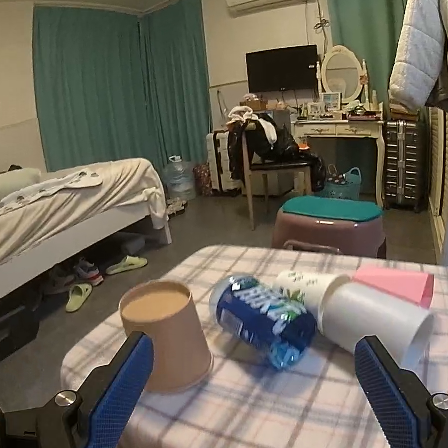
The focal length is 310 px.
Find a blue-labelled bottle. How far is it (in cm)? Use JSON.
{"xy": [278, 325], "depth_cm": 27.0}
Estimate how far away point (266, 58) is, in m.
2.554
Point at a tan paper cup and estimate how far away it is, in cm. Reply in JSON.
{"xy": [160, 310], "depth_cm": 27.0}
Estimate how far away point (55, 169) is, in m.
2.518
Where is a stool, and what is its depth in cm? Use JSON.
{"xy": [344, 227], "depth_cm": 80.7}
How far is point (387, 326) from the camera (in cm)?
25.1
